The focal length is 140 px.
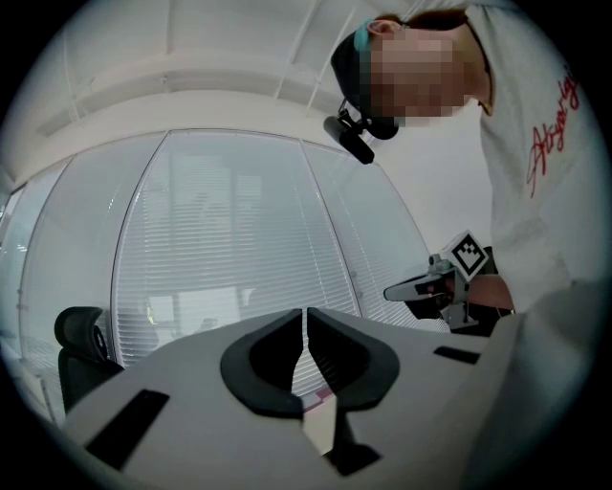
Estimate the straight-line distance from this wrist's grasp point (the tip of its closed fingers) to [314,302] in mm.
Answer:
552

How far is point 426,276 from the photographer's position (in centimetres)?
22.7

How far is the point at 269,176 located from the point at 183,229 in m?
0.559

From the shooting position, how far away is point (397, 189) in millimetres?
1510

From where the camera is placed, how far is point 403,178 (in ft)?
4.784

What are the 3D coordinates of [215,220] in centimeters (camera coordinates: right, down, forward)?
(-41.3, -10.2, 59.8)

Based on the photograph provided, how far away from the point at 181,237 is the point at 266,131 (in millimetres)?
1052

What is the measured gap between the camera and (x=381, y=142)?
5.658ft

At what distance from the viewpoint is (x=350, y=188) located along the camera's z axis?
1100 mm

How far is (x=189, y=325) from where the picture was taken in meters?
0.401

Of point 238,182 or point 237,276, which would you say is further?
point 238,182

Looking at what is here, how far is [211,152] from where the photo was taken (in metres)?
0.740

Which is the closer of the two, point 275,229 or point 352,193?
point 275,229

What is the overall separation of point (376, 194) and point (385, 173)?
65.8cm

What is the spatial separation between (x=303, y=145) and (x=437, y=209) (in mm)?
1472

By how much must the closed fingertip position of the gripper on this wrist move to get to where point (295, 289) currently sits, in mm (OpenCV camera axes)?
(-53, 152, 503)

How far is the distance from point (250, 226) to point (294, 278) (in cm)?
32.0

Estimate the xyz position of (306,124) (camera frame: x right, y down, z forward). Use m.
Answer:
(0.012, -1.304, 1.333)

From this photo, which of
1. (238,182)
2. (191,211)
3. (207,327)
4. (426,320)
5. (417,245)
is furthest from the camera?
(417,245)

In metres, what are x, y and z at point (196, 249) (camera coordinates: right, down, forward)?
(-0.454, 0.027, 0.518)

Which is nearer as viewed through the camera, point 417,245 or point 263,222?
point 263,222

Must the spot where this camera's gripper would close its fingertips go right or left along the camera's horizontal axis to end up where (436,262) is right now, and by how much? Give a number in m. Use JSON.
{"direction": "right", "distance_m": 0.248}

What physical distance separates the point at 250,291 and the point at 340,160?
52.65 inches

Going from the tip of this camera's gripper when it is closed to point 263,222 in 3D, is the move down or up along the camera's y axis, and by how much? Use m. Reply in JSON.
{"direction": "up", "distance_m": 0.153}

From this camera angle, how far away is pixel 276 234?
2.261 feet

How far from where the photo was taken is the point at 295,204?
0.811 m

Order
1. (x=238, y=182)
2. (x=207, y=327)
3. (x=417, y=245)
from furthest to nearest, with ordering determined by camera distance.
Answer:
(x=417, y=245), (x=238, y=182), (x=207, y=327)
